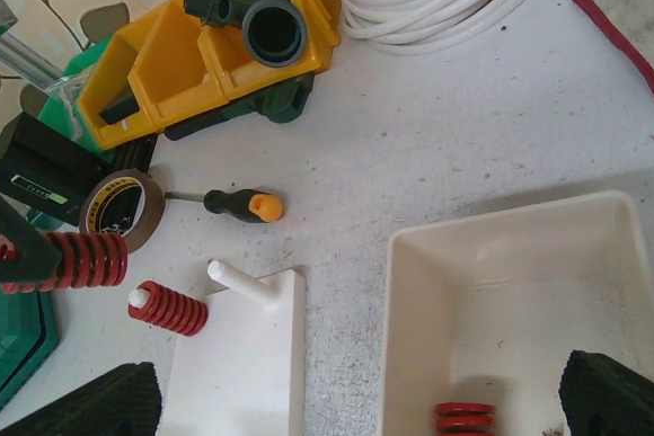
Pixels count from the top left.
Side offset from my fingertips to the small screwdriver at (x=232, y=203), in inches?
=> Left 4.2 in
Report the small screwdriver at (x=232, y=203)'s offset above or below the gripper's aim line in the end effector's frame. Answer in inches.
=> Down 3.2 in
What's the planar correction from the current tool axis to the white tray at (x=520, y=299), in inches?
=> Right 3.7 in, down 2.9 in
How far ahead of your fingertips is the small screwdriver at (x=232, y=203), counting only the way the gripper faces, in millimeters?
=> ~282 mm
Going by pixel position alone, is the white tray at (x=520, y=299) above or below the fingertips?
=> Above
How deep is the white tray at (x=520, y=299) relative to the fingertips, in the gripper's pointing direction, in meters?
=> ~0.133 m
